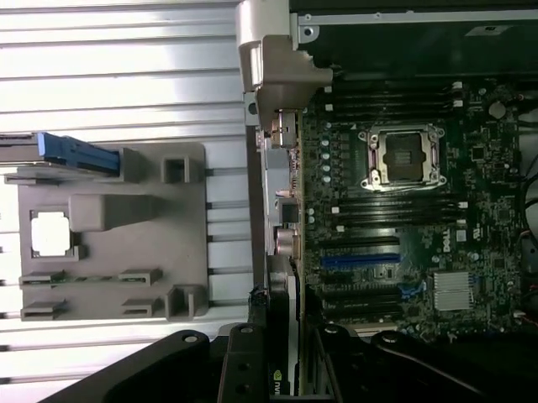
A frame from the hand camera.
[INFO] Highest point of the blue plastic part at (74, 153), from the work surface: 166 mm
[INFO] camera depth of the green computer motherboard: 384 mm
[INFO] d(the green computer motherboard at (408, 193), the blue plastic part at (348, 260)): 105 mm
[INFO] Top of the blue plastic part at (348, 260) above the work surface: 20 mm
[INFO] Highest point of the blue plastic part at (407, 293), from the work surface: 28 mm
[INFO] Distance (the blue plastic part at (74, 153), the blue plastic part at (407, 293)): 368 mm
